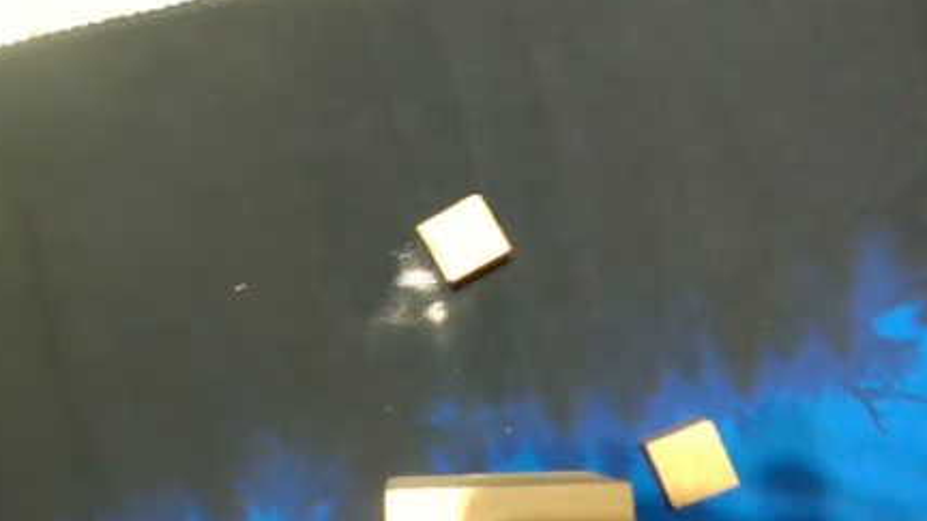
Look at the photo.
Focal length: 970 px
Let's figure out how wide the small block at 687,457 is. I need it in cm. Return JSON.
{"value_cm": 3.1}
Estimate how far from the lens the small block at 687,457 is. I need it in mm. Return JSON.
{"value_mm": 425}
